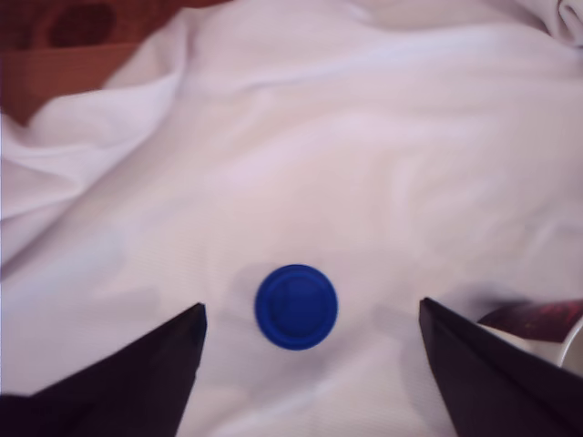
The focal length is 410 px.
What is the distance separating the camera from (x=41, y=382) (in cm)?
19.8

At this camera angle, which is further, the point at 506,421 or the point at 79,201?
the point at 79,201

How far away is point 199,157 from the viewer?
230 mm

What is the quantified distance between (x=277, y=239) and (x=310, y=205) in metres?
0.027

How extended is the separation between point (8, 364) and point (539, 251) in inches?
11.31

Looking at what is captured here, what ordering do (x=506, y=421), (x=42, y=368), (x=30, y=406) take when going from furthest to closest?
(x=42, y=368), (x=506, y=421), (x=30, y=406)

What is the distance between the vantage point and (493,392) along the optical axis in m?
0.090

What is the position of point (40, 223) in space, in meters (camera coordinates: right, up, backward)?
(-0.130, -0.003, -0.212)

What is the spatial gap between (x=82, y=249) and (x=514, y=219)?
239 millimetres

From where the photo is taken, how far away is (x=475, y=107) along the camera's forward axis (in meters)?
0.257

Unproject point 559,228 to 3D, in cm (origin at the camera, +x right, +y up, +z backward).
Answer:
(15.7, -0.7, -24.6)

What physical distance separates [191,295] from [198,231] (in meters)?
0.034

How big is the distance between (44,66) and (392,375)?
253mm

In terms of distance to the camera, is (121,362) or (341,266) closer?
(121,362)

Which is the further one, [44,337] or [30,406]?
[44,337]

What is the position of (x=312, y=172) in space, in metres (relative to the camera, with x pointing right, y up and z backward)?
(0.010, 0.026, -0.236)

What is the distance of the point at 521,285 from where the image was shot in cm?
23.3

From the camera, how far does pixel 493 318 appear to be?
211 millimetres

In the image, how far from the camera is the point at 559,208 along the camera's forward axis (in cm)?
24.8

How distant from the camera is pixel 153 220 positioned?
0.220 metres

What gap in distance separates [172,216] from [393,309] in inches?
5.07

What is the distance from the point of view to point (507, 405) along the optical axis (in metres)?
0.085

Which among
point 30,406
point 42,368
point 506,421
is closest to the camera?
point 30,406
